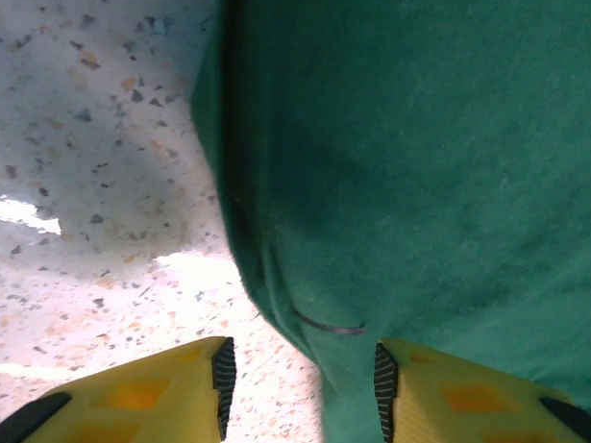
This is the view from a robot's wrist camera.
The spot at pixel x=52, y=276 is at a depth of 3.8 in.
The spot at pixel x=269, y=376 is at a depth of 5.9 in.
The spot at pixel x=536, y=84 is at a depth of 5.0 in.
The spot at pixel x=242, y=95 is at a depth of 3.6 in.
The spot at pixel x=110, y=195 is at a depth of 3.6 in.
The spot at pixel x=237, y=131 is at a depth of 3.7 in.
